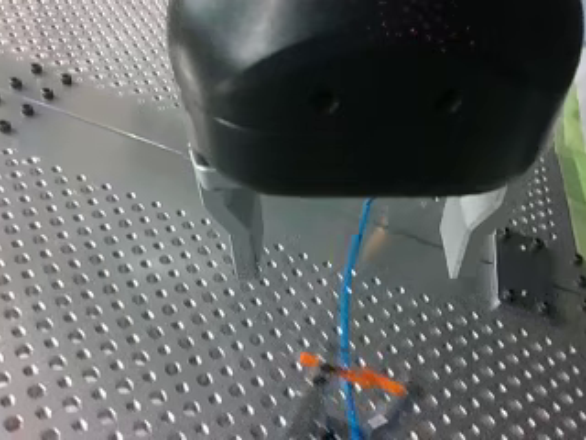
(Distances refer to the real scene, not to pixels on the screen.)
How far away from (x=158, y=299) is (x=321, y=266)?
12.5 cm

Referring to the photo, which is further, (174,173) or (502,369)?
(174,173)

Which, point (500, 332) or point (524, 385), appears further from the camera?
point (500, 332)

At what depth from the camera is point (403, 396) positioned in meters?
0.354

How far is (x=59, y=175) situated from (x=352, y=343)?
25.4 centimetres

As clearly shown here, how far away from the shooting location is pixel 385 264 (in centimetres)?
44.3

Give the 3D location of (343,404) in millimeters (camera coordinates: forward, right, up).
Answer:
(340, 31, -114)

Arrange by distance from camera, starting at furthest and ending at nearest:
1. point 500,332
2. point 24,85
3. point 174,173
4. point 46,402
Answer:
point 24,85 → point 174,173 → point 500,332 → point 46,402

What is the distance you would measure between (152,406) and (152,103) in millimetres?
311

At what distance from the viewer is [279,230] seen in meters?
0.444

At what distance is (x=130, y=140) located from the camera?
483 millimetres

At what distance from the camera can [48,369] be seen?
315mm

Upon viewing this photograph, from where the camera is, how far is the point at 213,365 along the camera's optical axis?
339 mm

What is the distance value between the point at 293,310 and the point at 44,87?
0.312m

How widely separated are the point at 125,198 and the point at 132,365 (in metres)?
0.147

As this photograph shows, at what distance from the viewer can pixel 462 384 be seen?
0.374 metres

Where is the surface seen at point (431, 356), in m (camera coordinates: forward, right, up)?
(0.385, 0.097, -0.096)

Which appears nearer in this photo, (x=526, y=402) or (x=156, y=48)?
(x=526, y=402)

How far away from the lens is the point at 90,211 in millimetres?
411

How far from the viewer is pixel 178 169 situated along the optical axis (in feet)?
1.543

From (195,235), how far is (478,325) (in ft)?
0.738

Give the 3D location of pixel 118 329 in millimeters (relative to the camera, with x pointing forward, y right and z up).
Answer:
(344, -107, -67)

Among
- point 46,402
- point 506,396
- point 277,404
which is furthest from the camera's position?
point 506,396
